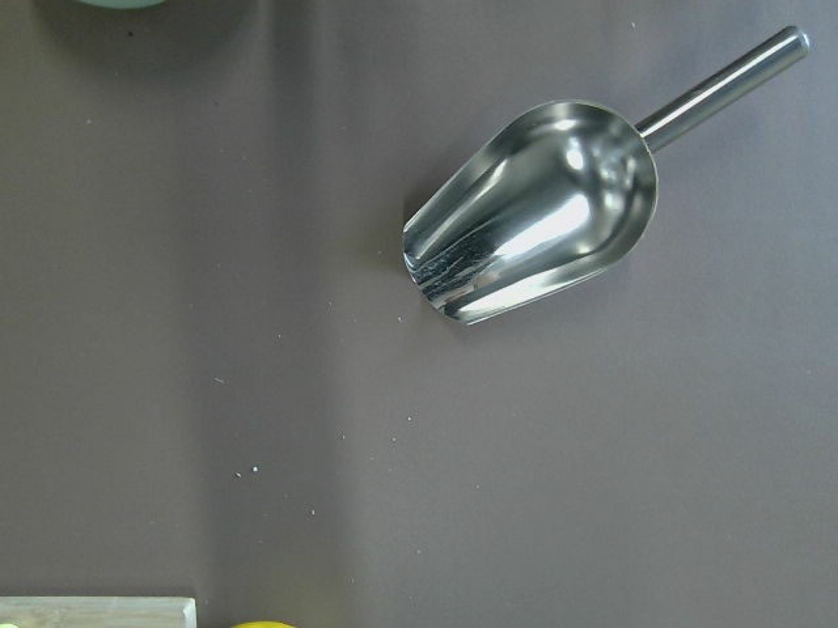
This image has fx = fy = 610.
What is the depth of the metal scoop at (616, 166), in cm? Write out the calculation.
Actual span ≈ 7.7 cm
Edge pixels: (566, 102), (653, 213)
Apparent span = √((653 − 566)² + (213 − 102)²) = 141 px
Distance from the camera = focal length × actual span / apparent span = 610 × 7.7 / 141 = 33.3 cm
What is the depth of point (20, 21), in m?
0.36
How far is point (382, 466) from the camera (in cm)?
38.1
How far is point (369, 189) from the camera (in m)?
0.37
